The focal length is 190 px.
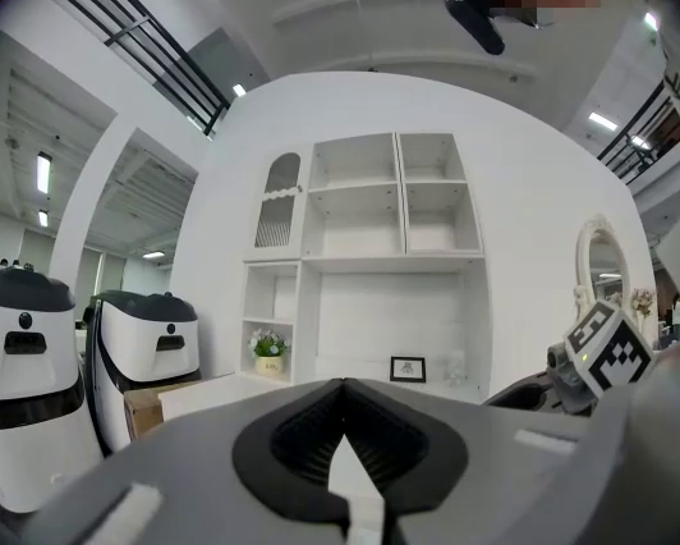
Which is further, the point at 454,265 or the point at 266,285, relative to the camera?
the point at 266,285

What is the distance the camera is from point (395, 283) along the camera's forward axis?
35.05 inches

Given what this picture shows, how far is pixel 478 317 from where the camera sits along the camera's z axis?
62.3 cm

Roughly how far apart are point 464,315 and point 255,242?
3.276ft

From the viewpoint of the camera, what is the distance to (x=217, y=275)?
3.952 ft

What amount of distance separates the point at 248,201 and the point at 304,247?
0.807m

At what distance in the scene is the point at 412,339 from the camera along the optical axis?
2.658 feet

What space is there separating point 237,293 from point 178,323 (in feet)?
1.262

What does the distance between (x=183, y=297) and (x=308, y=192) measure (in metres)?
1.303

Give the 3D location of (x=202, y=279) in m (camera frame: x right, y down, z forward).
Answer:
(-1.002, 0.038, 1.249)

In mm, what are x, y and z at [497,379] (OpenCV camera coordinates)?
(722, 478, 652)

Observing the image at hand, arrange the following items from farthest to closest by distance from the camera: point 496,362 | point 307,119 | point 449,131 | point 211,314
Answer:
point 307,119, point 211,314, point 449,131, point 496,362

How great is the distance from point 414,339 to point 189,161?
7.839 ft

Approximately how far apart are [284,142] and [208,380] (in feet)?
5.296

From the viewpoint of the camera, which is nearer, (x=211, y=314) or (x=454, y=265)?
(x=454, y=265)

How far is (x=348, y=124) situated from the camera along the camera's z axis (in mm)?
1225

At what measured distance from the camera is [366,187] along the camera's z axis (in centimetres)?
78.5

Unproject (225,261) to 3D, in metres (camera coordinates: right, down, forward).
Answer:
(-0.774, -0.082, 1.209)

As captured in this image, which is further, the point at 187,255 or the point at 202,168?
the point at 202,168

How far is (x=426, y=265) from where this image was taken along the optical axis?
734 mm

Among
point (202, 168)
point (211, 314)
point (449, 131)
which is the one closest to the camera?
point (449, 131)

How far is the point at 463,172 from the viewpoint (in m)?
0.694

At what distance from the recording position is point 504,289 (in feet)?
2.439
